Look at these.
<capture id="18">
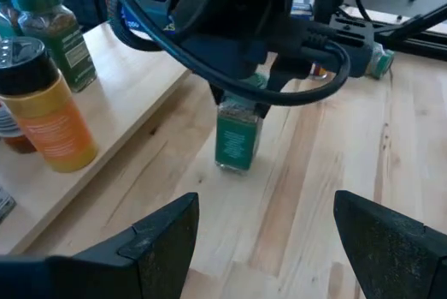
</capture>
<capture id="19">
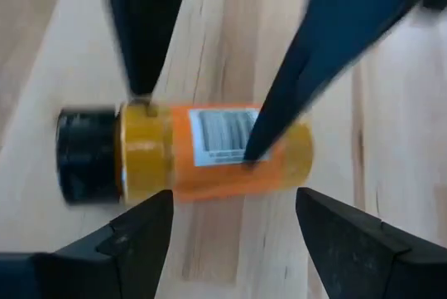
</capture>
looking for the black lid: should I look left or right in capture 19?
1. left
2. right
1
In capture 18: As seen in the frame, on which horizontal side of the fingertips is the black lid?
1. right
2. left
2
